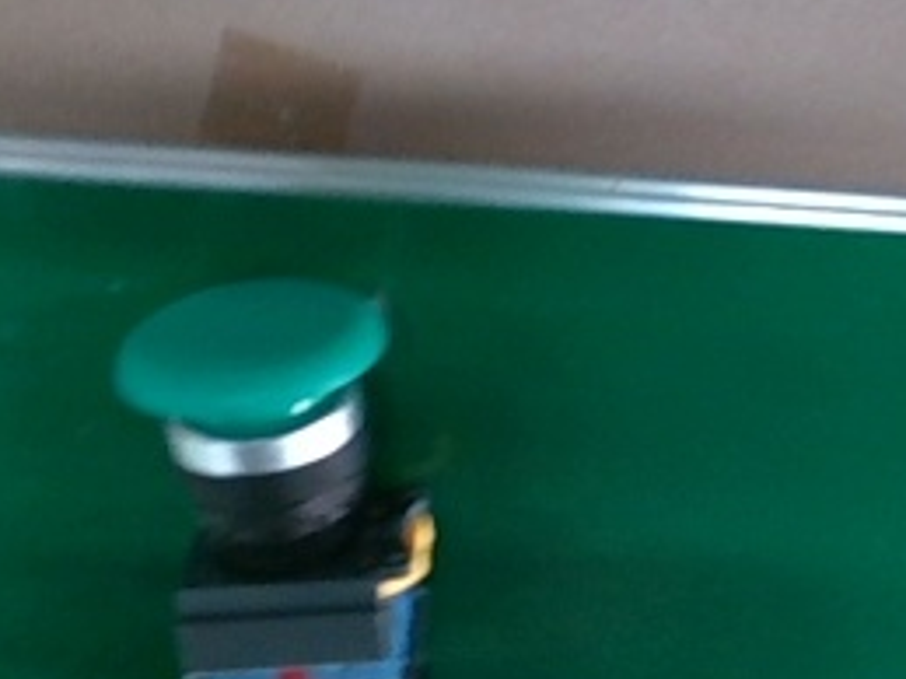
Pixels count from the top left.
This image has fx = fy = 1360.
Question: I need the length of the green-capped button. Report lengths in cm.
Answer: 4.0 centimeters.

Question: I'd like the distance from the camera to the green-capped button. Report lengths in cm.
Answer: 20.0 centimeters.

